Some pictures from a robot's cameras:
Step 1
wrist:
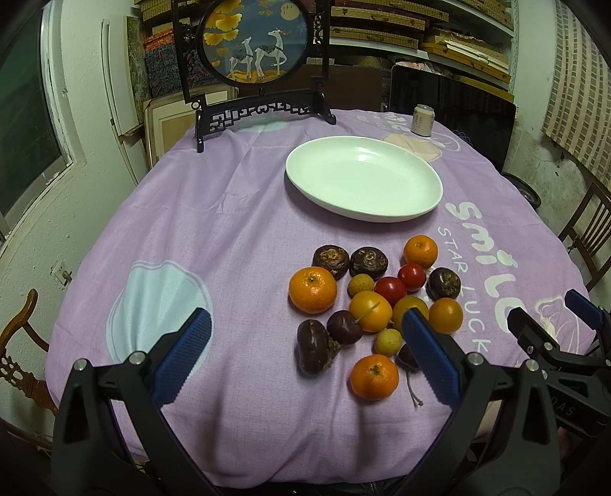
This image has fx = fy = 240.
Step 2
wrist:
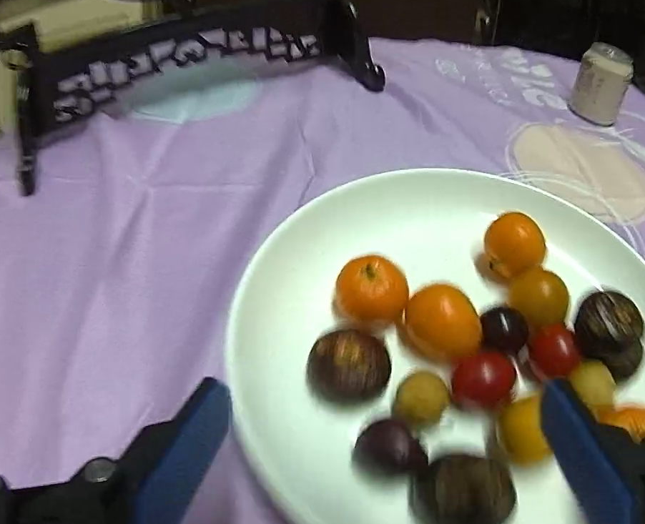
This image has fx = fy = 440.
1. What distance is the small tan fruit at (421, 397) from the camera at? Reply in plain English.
Along the camera's viewing axis, the small tan fruit at (421, 397) is 0.18 m out.
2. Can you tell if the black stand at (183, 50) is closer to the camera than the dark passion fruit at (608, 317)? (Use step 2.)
nope
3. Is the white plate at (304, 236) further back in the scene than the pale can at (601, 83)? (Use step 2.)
nope
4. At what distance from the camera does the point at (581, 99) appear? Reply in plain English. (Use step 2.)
From the lens, the point at (581, 99) is about 0.43 m away.
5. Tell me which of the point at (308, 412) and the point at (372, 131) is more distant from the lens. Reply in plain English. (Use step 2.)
Depth comparison of the point at (308, 412) and the point at (372, 131): the farther is the point at (372, 131).
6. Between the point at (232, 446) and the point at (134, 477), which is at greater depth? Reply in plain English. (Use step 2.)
Of the point at (232, 446) and the point at (134, 477), the one with the larger depth is the point at (232, 446).
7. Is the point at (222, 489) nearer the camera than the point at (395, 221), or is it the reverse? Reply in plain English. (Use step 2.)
Comparing the point at (222, 489) with the point at (395, 221), the nearer to the camera is the point at (222, 489).
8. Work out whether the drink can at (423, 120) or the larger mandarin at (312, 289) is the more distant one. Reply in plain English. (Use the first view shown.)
Depth comparison of the drink can at (423, 120) and the larger mandarin at (312, 289): the farther is the drink can.
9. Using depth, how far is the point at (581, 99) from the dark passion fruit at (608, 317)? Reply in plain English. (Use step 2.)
The 3D distance between the point at (581, 99) and the dark passion fruit at (608, 317) comes to 0.37 m.
